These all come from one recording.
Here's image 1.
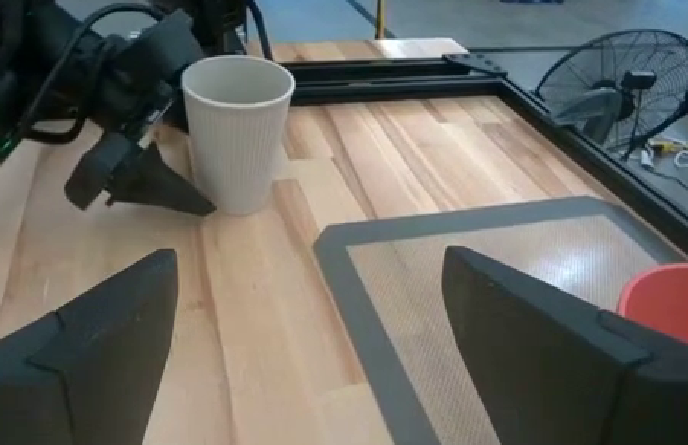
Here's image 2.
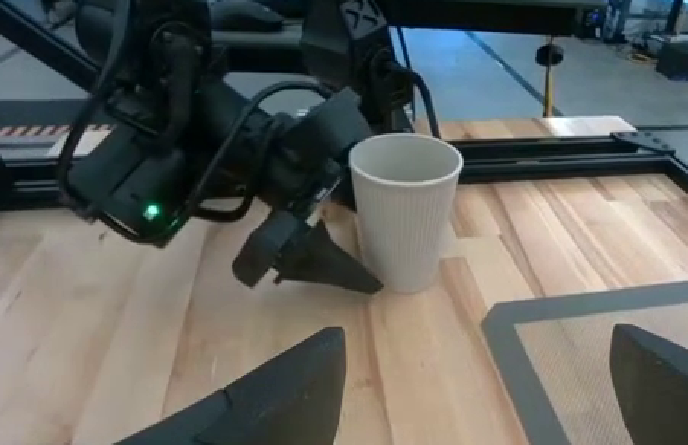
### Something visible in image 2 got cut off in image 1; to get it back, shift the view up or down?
Up.

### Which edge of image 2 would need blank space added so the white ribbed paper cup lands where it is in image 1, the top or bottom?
Bottom.

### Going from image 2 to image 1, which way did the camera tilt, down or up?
Down.

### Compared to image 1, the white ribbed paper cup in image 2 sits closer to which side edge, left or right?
Right.

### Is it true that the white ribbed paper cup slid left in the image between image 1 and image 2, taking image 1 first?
No.

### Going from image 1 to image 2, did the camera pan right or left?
Left.

